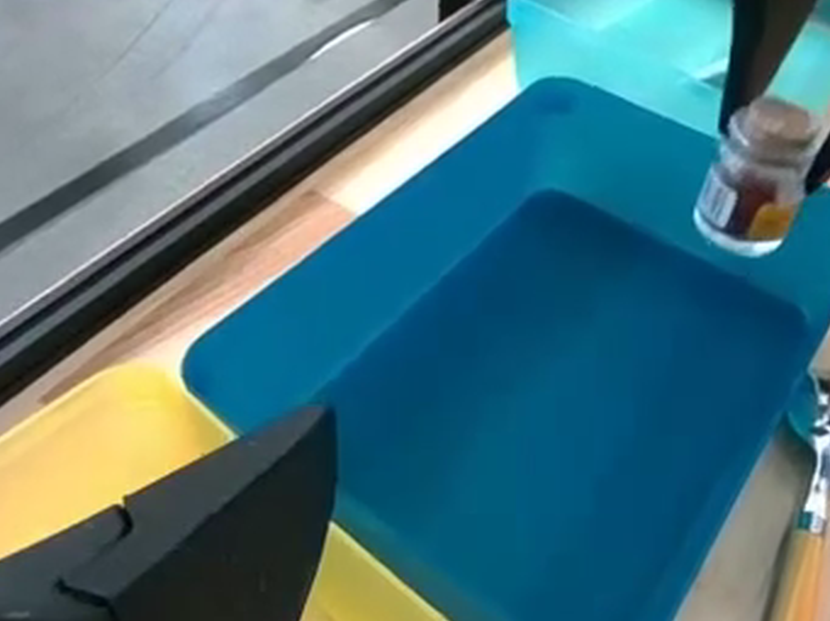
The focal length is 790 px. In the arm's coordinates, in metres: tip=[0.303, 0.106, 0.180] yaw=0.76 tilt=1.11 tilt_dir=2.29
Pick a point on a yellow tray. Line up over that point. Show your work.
Yellow tray: pixel (32, 510)
Where the gripper would land: below the image
Gap right in the image ≈ -0.166 m
Gap up in the image ≈ 0.069 m
Image right, in the arm's axes = (cos(yaw), sin(yaw)) = (cos(0.76), sin(0.76)) = (0.725, 0.689)
Image up, in the arm's axes = (-sin(yaw), cos(yaw)) = (-0.689, 0.725)
Move = gap right × image right + gap up × image up = -0.166 × (0.725, 0.689) + 0.069 × (-0.689, 0.725) = (-0.168, -0.064) m
New position = tip + move = (0.303, 0.106) + (-0.168, -0.064) = (0.135, 0.042) m
Length of the move = √((-0.168)² + (-0.064)²) = 0.180 m
Lined up before the move (within 0.02 m)? 0.180 ≥ 0.02, so no
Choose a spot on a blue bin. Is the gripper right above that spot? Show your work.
Blue bin: pixel (541, 412)
Where the gripper would land: below the image
Gap right in the image ≈ 0.011 m
Gap up in the image ≈ 0.144 m
Image right, in the arm's axes = (cos(yaw), sin(yaw)) = (cos(0.76), sin(0.76)) = (0.725, 0.689)
Image up, in the arm's axes = (-sin(yaw), cos(yaw)) = (-0.689, 0.725)
Move = gap right × image right + gap up × image up = 0.011 × (0.725, 0.689) + 0.144 × (-0.689, 0.725) = (-0.091, 0.112) m
New position = tip + move = (0.303, 0.106) + (-0.091, 0.112) = (0.212, 0.218) m
Length of the move = √((-0.091)² + 0.112²) = 0.144 m
Lined up (within 0.02 m)? 0.144 ≥ 0.02, so no
